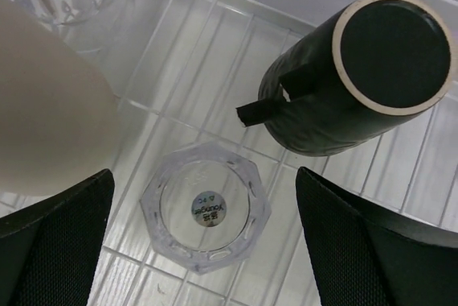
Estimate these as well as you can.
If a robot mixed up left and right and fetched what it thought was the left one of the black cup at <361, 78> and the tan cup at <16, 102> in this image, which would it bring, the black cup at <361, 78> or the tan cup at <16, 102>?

the black cup

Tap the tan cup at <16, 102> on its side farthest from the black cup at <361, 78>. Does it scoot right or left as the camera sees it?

right

